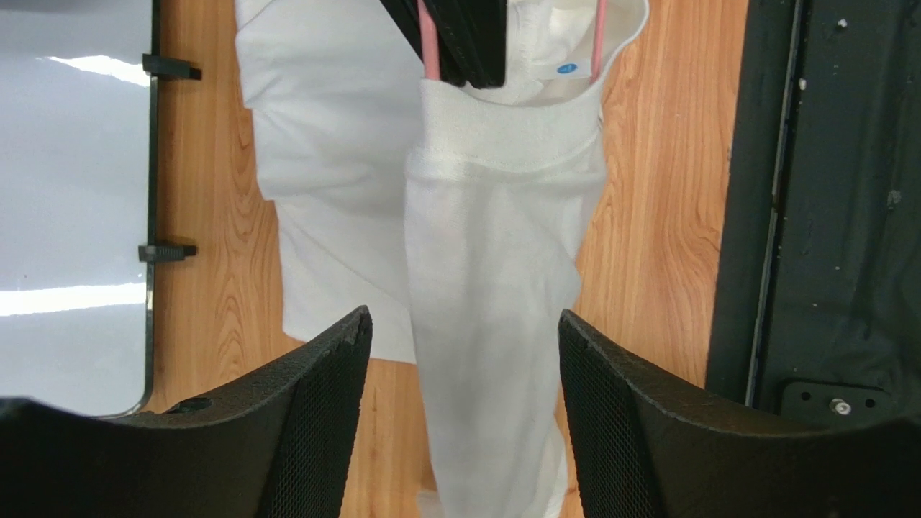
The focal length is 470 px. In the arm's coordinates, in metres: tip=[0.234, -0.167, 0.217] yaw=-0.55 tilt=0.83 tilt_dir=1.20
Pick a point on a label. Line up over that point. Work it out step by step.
Label: at (567, 70)
Going straight down, the gripper lands at: (464, 322)
Offset right in the image ≈ 0.031 m
Offset up in the image ≈ 0.086 m
Image right, in the arm's axes = (cos(yaw), sin(yaw)) = (cos(-0.55), sin(-0.55)) = (0.853, -0.523)
Image up, in the arm's axes = (-sin(yaw), cos(yaw)) = (0.523, 0.853)
Move = offset right × image right + offset up × image up = 0.031 × (0.853, -0.523) + 0.086 × (0.523, 0.853) = (0.071, 0.057) m
Goal = tip + move = (0.234, -0.167) + (0.071, 0.057) = (0.305, -0.110) m
Distance to move = √(0.071² + 0.057²) = 0.091 m
Lined up before the move (within 0.02 m)? 0.091 ≥ 0.02, so no
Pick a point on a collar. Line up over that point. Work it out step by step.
Collar: at (508, 141)
Going straight down, the gripper lands at: (464, 322)
Offset right in the image ≈ 0.013 m
Offset up in the image ≈ 0.057 m
Image right, in the arm's axes = (cos(yaw), sin(yaw)) = (cos(-0.55), sin(-0.55)) = (0.853, -0.523)
Image up, in the arm's axes = (-sin(yaw), cos(yaw)) = (0.523, 0.853)
Move = offset right × image right + offset up × image up = 0.013 × (0.853, -0.523) + 0.057 × (0.523, 0.853) = (0.041, 0.042) m
Goal = tip + move = (0.234, -0.167) + (0.041, 0.042) = (0.275, -0.125) m
Distance to move = √(0.041² + 0.042²) = 0.059 m
Lined up before the move (within 0.02 m)? 0.059 ≥ 0.02, so no
